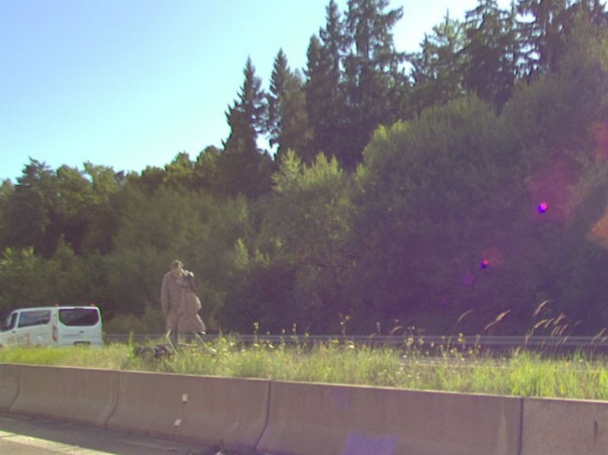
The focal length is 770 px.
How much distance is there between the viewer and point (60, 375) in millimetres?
13032

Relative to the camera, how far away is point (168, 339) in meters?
44.8

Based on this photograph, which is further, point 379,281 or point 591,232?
point 379,281

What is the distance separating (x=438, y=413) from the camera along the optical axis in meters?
7.02

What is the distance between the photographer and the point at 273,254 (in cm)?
4538

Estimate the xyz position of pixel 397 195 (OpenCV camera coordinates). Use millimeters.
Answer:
(4229, -1393, 34550)

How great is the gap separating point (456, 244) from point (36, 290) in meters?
50.0

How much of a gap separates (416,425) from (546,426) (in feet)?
4.71

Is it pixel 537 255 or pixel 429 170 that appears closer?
pixel 537 255

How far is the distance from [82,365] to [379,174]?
84.5 feet

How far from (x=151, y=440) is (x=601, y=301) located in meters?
23.9

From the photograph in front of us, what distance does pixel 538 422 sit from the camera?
6.18m

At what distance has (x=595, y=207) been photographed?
89.5ft

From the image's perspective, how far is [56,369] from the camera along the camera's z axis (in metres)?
13.2

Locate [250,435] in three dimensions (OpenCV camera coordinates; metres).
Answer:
(-0.62, 2.36, 9.00)

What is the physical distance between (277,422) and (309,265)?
104 ft

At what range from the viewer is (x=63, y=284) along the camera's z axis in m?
64.8

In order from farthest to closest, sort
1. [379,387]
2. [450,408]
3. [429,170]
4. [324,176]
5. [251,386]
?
[324,176]
[429,170]
[251,386]
[379,387]
[450,408]

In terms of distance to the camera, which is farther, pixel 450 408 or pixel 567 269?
pixel 567 269

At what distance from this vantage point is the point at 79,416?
11971 millimetres

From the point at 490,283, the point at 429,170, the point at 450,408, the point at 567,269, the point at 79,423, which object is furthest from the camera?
the point at 429,170

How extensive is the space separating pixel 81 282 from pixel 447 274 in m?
39.2

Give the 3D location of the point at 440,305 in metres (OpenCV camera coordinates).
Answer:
(6.50, 3.58, 36.02)
